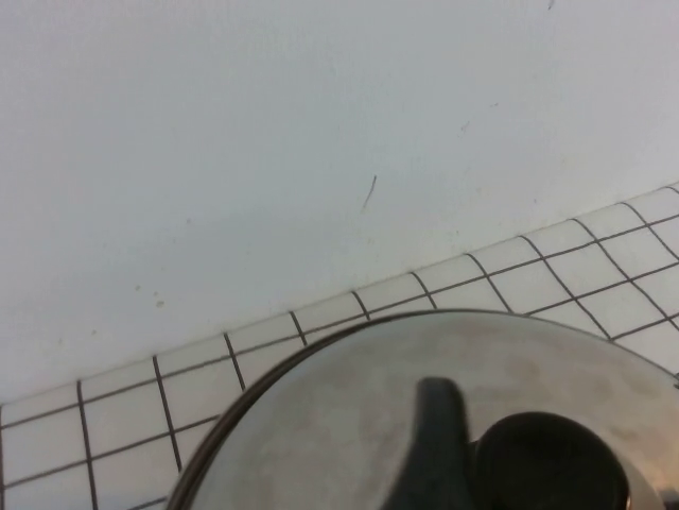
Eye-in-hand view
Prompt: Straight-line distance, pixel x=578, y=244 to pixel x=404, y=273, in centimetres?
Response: 14.6 cm

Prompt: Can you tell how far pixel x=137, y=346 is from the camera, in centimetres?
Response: 42.8 cm

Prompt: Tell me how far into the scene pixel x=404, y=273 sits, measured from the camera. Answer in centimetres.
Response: 48.1 cm

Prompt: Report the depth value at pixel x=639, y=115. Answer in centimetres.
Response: 45.1 cm

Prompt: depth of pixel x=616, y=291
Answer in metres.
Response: 0.480 m

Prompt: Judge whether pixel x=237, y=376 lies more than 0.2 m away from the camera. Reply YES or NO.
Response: YES

